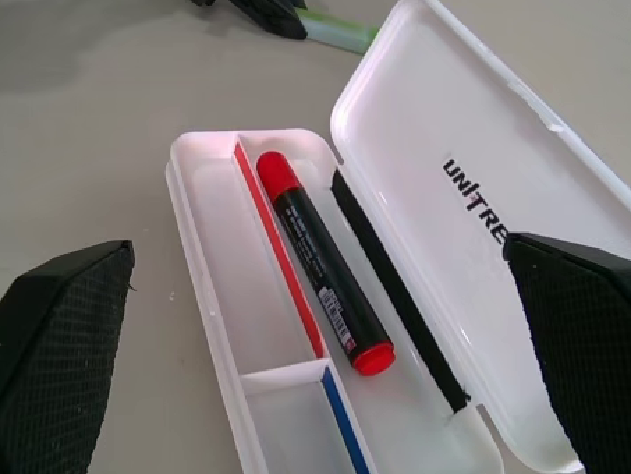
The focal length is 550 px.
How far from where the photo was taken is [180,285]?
9.47 inches

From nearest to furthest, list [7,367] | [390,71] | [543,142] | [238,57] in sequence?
[7,367] < [543,142] < [390,71] < [238,57]

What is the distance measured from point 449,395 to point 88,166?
205mm

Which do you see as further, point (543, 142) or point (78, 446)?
point (543, 142)

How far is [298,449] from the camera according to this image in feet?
0.652

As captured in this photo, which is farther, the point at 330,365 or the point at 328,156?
the point at 328,156

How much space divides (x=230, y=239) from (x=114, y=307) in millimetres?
170

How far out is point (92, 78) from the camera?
1.075 feet

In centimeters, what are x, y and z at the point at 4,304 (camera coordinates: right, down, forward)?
(-4.0, 0.9, 6.7)

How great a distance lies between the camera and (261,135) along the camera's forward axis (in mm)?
292

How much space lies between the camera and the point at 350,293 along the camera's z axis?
0.230 meters

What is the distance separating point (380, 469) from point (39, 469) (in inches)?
6.27

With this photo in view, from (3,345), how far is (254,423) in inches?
5.90

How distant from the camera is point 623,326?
0.073 meters

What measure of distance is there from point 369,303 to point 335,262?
27 millimetres

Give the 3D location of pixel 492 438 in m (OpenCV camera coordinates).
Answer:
(0.066, 0.075, 0.212)

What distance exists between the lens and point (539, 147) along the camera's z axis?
21.0 cm

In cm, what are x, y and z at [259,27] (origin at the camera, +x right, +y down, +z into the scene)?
(-4.4, -16.5, 42.1)

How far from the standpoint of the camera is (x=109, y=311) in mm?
87

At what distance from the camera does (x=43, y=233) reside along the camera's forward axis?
240 millimetres

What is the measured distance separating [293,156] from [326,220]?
0.153 feet

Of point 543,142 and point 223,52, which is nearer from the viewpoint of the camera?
point 543,142

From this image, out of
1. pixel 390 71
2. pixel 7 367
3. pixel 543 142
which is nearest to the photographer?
pixel 7 367
